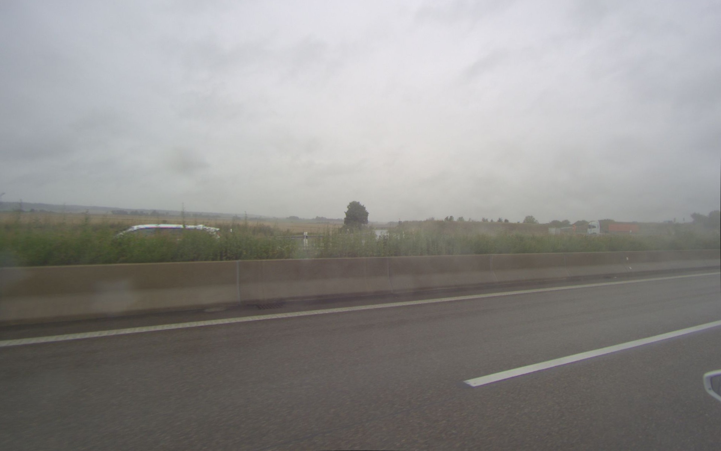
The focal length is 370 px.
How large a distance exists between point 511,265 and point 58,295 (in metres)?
10.7

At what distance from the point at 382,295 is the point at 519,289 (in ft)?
11.7

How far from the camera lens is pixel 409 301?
766cm

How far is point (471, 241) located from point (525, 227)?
351 centimetres

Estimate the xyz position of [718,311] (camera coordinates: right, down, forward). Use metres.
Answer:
(6.67, 1.49, 6.95)

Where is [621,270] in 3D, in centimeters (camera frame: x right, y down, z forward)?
(970, 150, 1388)

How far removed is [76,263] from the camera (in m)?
6.13

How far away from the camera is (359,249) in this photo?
30.1ft

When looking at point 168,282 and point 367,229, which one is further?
point 367,229

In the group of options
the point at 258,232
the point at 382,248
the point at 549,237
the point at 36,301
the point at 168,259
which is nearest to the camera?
the point at 36,301

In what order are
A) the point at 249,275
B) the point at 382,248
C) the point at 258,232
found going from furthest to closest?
1. the point at 382,248
2. the point at 258,232
3. the point at 249,275

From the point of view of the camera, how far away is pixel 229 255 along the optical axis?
788cm

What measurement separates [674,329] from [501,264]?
5.27 meters

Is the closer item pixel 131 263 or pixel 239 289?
pixel 131 263

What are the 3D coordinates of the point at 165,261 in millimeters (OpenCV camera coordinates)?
(-3610, 591, 6755)

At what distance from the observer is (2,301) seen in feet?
18.4

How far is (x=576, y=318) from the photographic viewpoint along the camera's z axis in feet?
20.4

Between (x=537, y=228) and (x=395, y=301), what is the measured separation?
26.1 ft

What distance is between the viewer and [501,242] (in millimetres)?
11476

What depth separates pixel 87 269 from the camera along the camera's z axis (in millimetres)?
6180

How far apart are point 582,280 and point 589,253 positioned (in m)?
2.82

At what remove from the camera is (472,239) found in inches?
441
